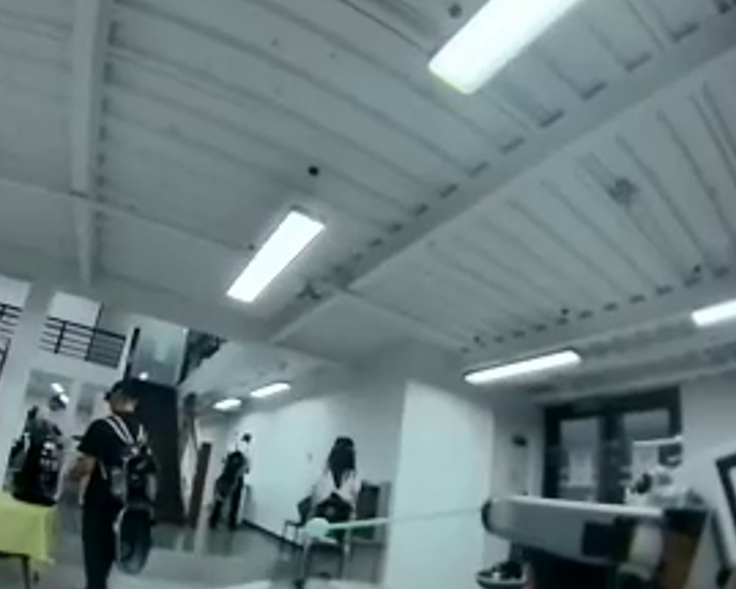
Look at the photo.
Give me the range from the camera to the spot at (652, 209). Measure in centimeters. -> Approximately 251.4 centimeters.
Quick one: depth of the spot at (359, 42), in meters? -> Approximately 1.776 meters.
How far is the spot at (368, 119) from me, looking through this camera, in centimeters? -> Approximately 216.9 centimeters.
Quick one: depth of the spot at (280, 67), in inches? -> Approximately 74.4 inches.
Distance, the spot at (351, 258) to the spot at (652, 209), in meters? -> Approximately 2.154 meters.
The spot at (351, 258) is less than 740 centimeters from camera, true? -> Yes.
